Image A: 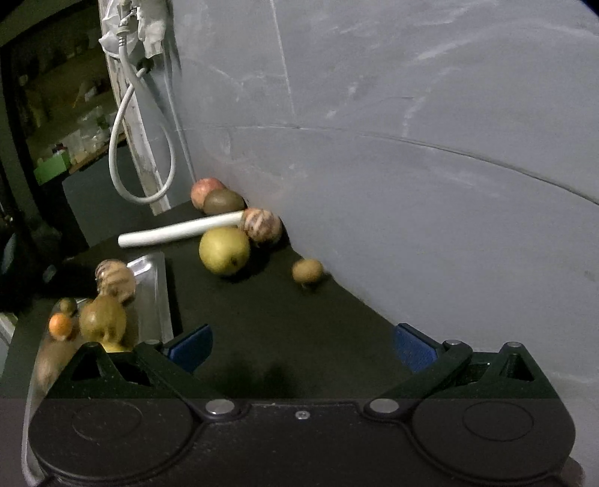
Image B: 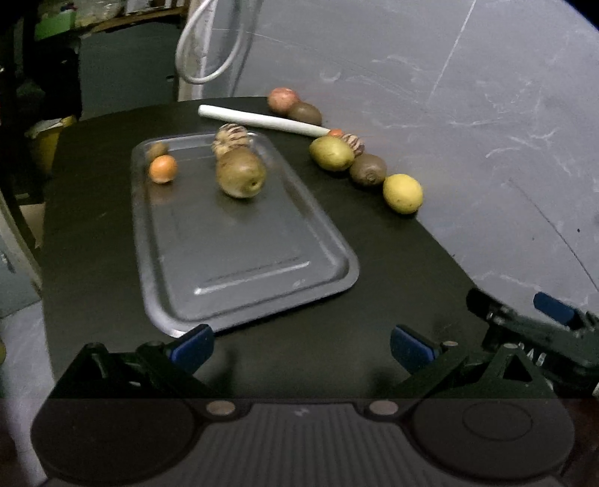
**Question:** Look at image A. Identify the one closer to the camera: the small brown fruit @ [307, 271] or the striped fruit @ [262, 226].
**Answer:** small brown fruit

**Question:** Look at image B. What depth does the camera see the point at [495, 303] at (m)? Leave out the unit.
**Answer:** 0.160

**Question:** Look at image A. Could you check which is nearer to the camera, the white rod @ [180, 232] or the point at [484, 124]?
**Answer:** point at [484, 124]

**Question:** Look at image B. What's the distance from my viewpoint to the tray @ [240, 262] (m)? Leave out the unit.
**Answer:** 0.257

